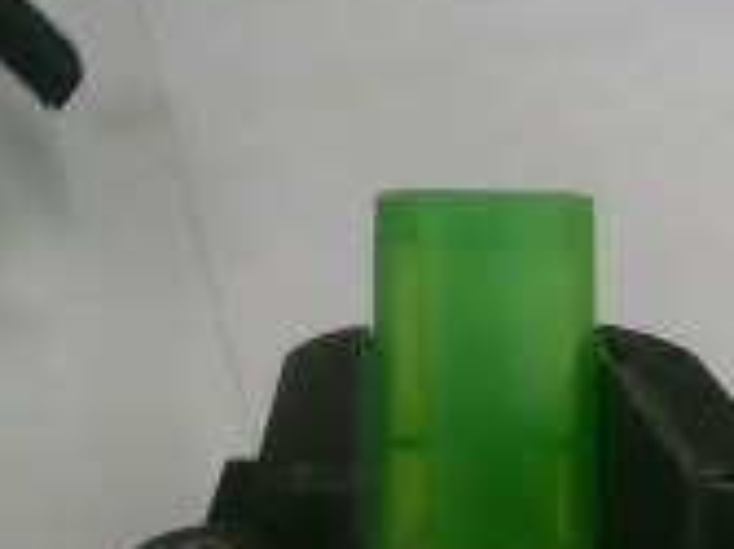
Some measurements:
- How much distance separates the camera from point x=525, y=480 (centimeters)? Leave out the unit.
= 9.3
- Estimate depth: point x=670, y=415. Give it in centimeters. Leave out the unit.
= 8.3
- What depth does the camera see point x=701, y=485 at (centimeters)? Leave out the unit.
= 7.2
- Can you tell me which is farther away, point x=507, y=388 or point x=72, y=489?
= point x=72, y=489
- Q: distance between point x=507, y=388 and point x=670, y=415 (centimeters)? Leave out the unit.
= 1.7
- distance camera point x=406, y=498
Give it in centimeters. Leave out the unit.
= 9.3
